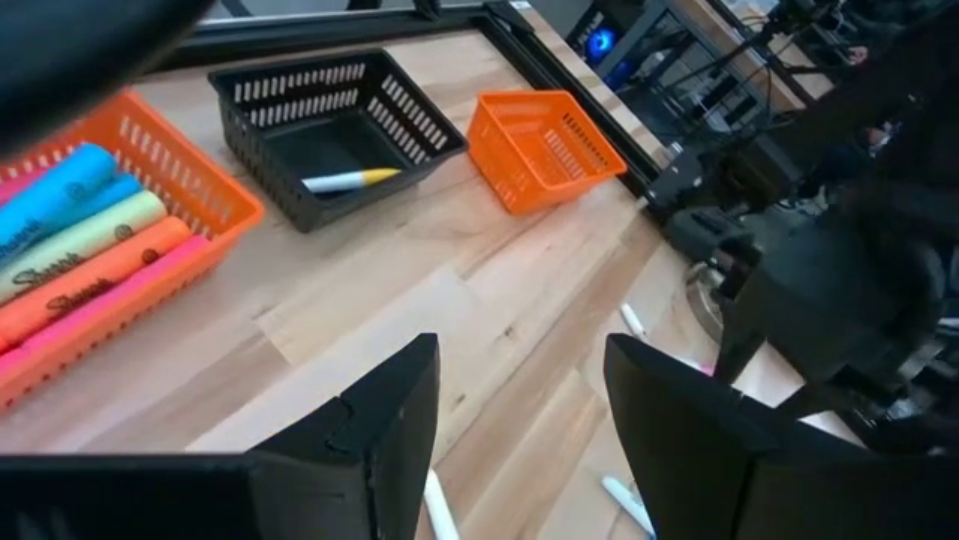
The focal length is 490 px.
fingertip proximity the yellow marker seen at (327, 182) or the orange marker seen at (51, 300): the orange marker
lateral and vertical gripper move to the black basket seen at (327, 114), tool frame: 13.7 cm to the left and 4.3 cm up
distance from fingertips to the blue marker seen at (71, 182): 25.0 cm
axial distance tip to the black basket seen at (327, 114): 31.6 cm
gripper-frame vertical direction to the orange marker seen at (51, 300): down
